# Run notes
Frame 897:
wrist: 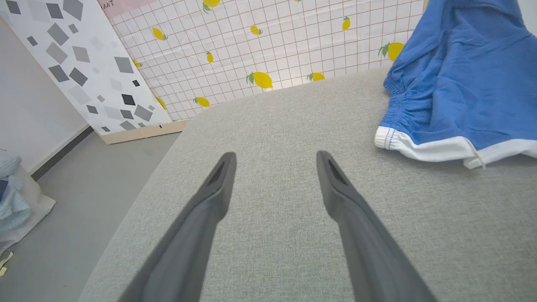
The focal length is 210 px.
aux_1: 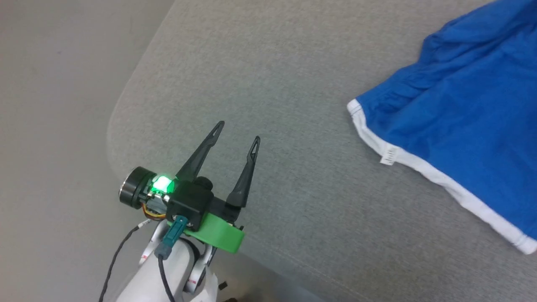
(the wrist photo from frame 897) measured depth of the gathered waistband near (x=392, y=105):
25.6 cm.
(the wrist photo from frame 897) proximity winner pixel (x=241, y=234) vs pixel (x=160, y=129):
Pixel (x=241, y=234).
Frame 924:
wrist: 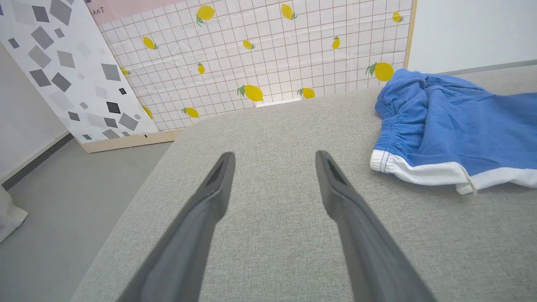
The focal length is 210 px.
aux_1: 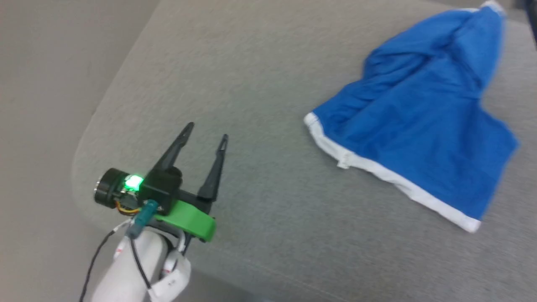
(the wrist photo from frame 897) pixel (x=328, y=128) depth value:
30.0 cm.
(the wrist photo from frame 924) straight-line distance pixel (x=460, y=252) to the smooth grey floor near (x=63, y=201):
147.6 cm.
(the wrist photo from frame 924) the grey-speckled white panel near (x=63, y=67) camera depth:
95.0 cm.
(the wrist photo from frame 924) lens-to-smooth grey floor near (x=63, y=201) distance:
99.6 cm.
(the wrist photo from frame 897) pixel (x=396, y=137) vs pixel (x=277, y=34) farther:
Pixel (x=277, y=34).
